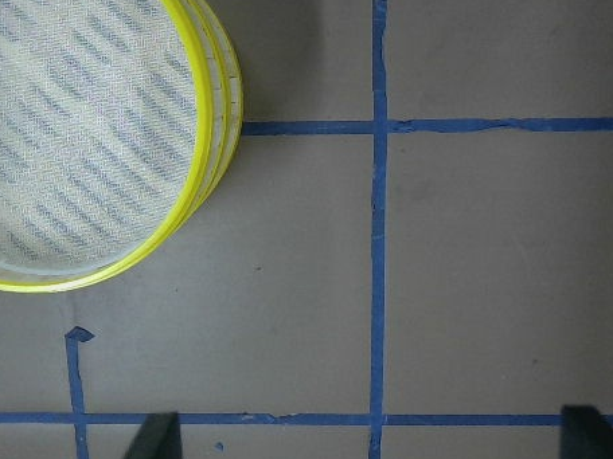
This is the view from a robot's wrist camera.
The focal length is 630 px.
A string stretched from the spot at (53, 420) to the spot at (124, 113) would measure 29.5 centimeters.
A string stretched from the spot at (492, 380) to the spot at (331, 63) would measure 28.0 centimeters.
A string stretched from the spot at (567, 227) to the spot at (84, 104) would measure 35.2 centimeters.
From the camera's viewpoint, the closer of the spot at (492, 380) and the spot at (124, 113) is the spot at (124, 113).
